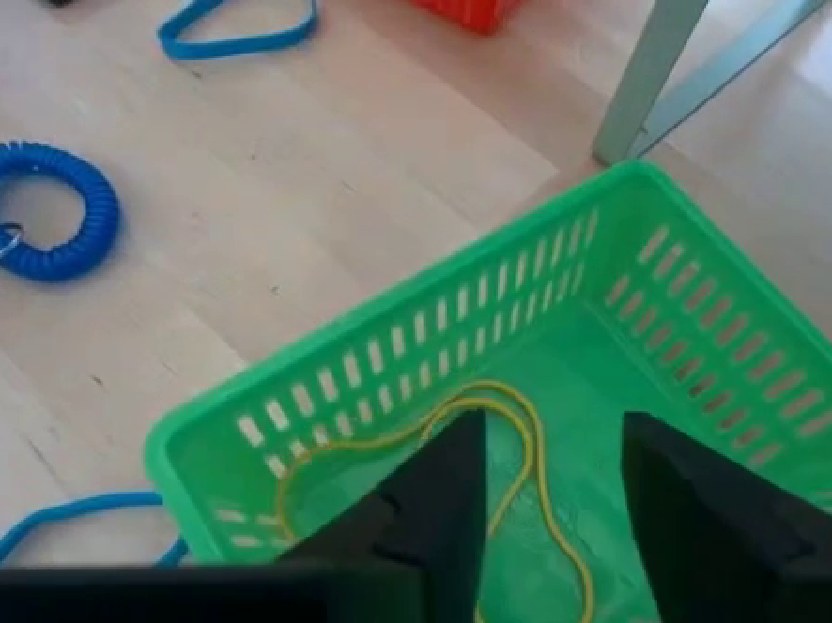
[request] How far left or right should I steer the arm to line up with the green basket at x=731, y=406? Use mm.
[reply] right by 62
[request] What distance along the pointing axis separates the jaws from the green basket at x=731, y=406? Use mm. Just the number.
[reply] 80
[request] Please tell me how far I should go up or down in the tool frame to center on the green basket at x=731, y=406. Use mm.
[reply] down by 35
